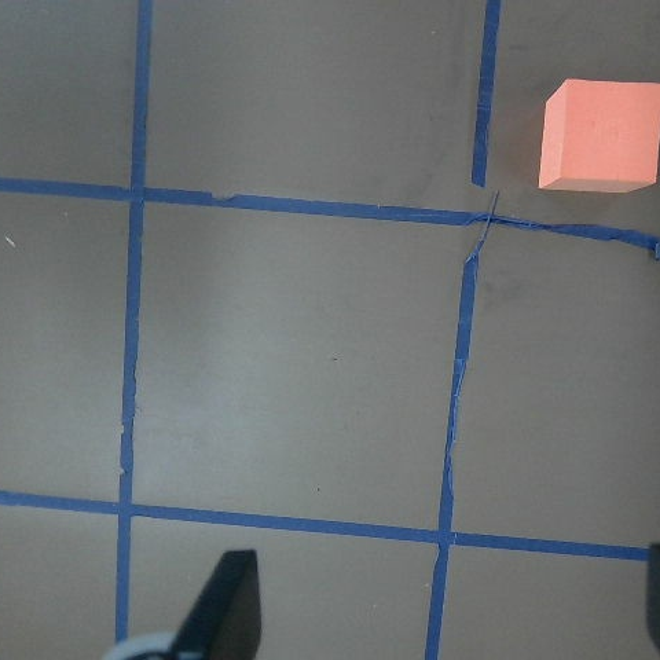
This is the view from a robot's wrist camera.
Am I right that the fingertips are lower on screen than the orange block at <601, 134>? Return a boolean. True
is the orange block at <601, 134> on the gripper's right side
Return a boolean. True
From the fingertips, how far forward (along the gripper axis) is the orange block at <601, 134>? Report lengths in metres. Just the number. 0.250
